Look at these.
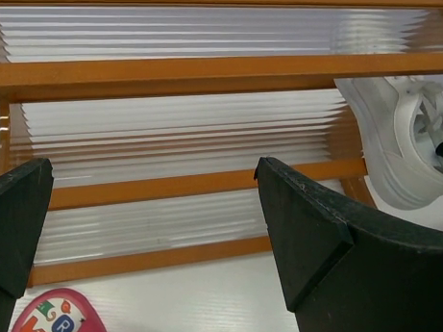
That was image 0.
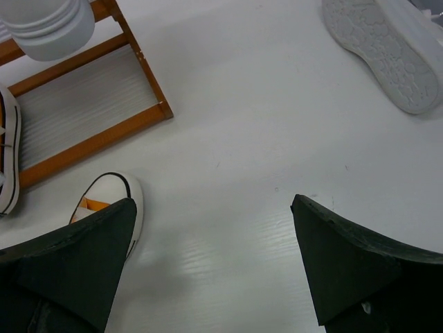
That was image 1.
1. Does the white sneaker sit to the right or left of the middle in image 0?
right
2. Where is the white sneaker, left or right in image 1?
left
